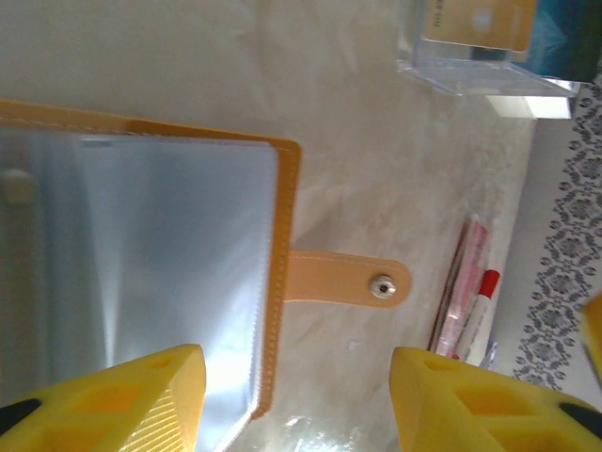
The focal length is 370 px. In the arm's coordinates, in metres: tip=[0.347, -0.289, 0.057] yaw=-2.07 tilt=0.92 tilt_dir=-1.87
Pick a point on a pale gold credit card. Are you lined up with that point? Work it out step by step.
Pale gold credit card: at (494, 24)
Spot straight below the gripper: (218, 324)
Offset right in the image ≈ 0.147 m
Offset up in the image ≈ 0.103 m
Image right, in the arm's axes = (cos(yaw), sin(yaw)) = (cos(-2.07), sin(-2.07)) = (-0.479, -0.878)
Image up, in the arm's axes = (-sin(yaw), cos(yaw)) = (0.878, -0.479)
Move = offset right × image right + offset up × image up = 0.147 × (-0.479, -0.878) + 0.103 × (0.878, -0.479) = (0.020, -0.178) m
Target = tip + move = (0.347, -0.289) + (0.020, -0.178) = (0.367, -0.467) m
Distance to move = √(0.020² + (-0.178)²) = 0.179 m
Lined up (within 0.02 m)? 0.179 ≥ 0.02, so no
